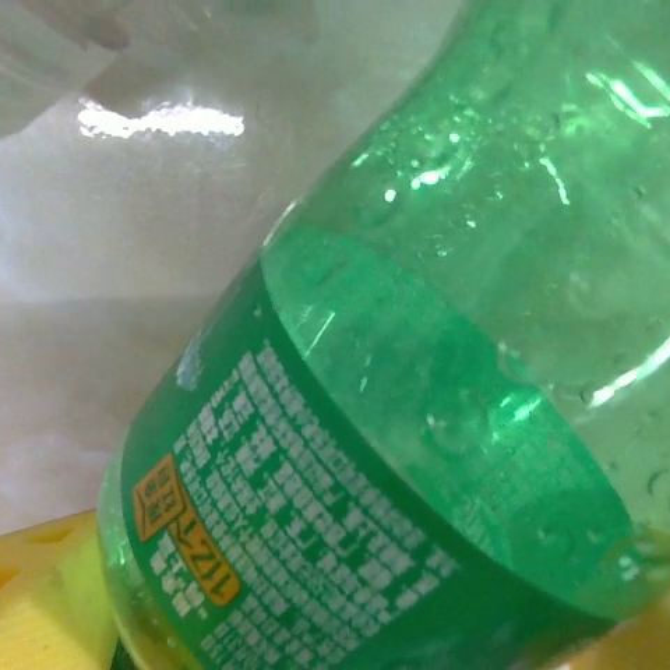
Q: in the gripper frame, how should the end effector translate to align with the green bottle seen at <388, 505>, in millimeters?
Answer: right by 5 millimetres, then up by 33 millimetres
